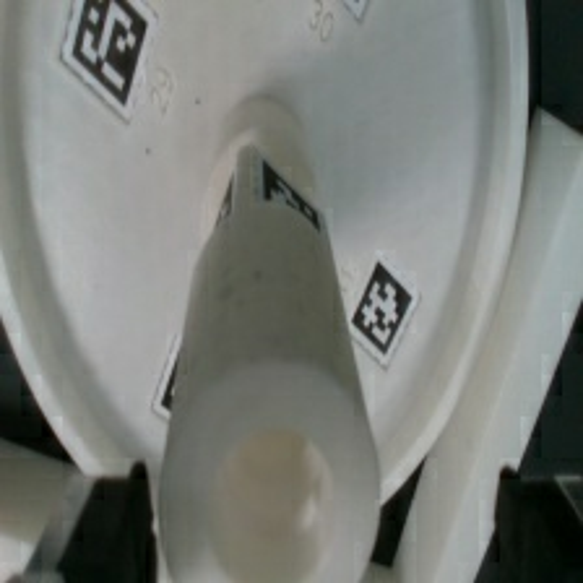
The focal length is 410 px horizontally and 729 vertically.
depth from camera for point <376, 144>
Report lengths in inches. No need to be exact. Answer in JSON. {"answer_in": 7}
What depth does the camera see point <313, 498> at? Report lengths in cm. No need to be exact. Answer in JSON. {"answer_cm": 9}
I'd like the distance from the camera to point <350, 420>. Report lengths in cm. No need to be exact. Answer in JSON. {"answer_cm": 8}
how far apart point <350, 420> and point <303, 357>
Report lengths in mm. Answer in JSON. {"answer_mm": 12}
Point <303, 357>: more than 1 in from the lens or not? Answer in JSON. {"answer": true}
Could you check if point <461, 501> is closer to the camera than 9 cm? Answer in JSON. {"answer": false}
